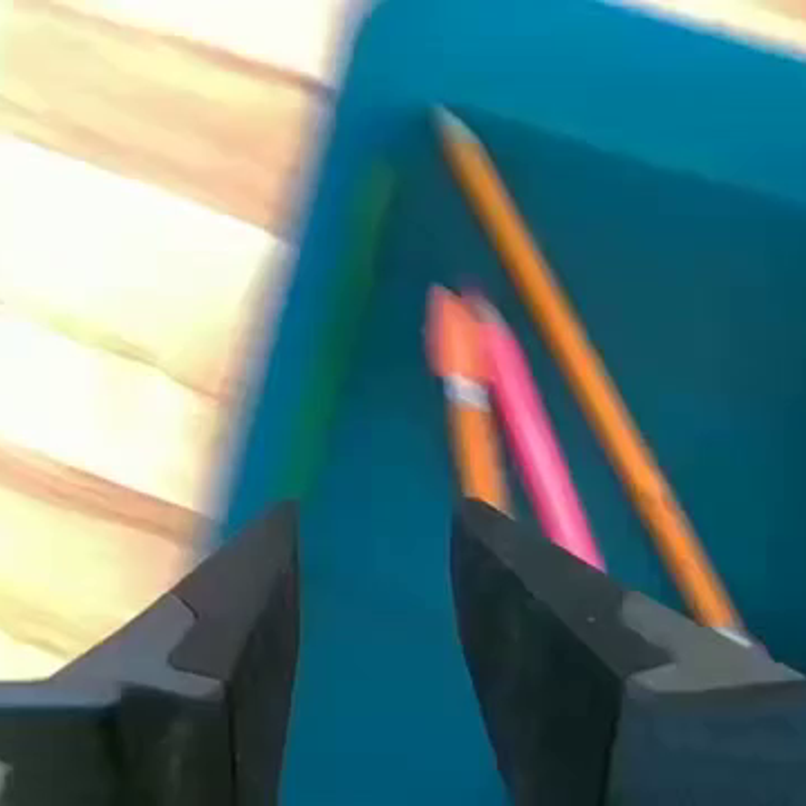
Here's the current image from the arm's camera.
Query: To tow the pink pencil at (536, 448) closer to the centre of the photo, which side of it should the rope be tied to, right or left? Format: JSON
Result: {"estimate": "left"}
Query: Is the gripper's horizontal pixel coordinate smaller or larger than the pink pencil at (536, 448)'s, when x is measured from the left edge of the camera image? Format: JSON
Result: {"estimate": "smaller"}
